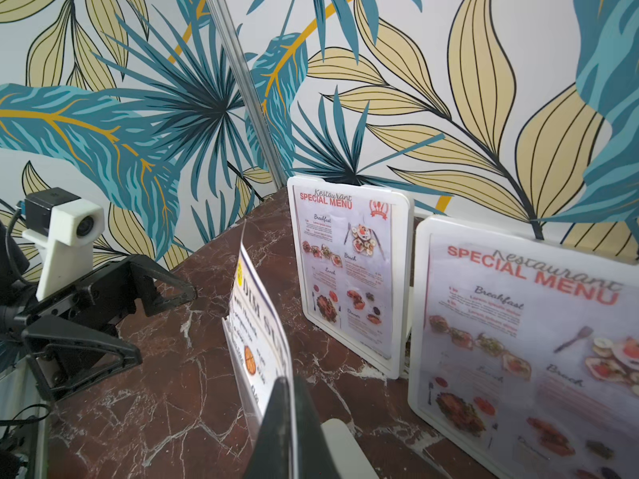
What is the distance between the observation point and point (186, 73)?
64.0cm

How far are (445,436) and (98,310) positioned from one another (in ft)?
1.20

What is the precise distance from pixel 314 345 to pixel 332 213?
199 mm

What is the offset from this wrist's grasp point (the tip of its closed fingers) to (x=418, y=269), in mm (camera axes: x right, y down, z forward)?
(92, -26, 142)

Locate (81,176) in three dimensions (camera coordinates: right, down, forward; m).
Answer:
(-0.531, -0.131, 0.537)

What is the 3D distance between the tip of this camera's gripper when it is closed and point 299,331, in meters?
0.35

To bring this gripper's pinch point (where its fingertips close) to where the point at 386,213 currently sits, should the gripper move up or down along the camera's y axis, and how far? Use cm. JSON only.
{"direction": "up", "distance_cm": 7.3}

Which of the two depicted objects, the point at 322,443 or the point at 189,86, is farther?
the point at 189,86

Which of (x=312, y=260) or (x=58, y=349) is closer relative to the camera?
(x=58, y=349)

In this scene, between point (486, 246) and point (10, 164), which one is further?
point (10, 164)

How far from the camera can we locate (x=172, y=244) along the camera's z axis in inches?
28.35

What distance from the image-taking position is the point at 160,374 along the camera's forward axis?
432 millimetres

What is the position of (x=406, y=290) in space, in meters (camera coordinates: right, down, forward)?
(0.087, 0.049, 0.289)

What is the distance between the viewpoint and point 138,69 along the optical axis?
1.857 feet

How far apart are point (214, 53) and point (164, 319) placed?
0.63 metres

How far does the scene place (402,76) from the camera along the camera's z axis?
1.584 ft

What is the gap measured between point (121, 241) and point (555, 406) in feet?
2.59

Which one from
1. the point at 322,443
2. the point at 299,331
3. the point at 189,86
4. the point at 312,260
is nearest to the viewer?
the point at 322,443

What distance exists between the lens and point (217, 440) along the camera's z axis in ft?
1.10

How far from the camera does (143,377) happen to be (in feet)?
1.42

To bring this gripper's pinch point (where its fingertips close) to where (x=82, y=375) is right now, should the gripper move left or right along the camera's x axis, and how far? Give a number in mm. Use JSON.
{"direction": "left", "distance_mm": 179}

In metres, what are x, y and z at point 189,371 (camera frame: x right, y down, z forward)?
(-0.216, 0.203, 0.423)

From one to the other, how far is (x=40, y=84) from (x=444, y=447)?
83.8cm

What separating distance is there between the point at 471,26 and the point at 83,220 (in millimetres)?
512

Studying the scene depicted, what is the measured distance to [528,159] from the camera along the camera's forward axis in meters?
0.43

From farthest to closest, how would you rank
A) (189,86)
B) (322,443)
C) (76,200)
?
(189,86) → (76,200) → (322,443)

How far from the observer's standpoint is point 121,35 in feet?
1.73
